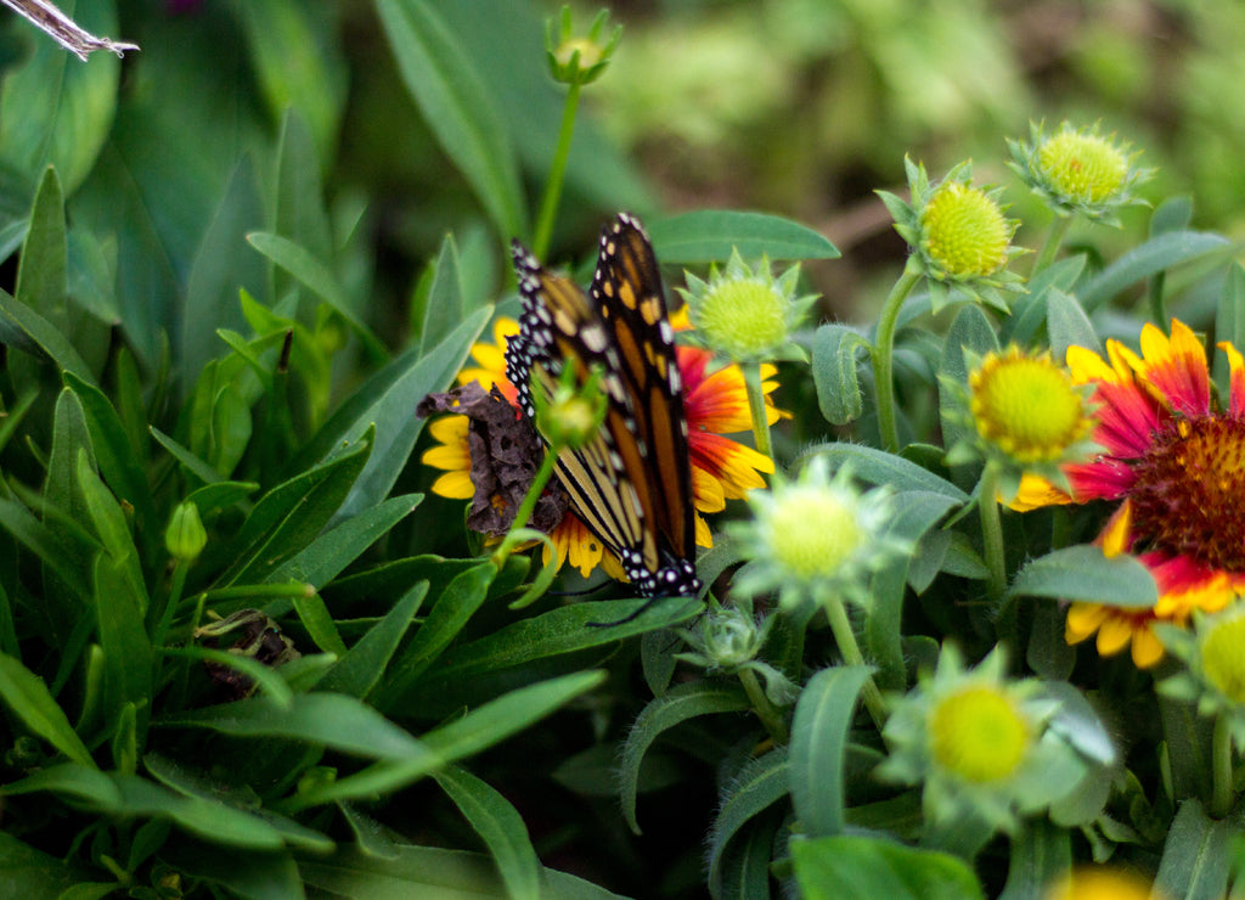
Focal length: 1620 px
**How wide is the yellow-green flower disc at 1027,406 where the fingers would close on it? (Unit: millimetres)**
roughly 15 millimetres

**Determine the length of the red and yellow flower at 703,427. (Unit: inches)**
roughly 2.1 inches

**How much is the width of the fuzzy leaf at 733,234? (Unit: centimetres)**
roughly 0.8 centimetres

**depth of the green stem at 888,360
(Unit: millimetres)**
roughly 243 millimetres

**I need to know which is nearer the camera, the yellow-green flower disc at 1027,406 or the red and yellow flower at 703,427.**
the yellow-green flower disc

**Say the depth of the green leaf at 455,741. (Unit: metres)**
roughly 0.207 metres

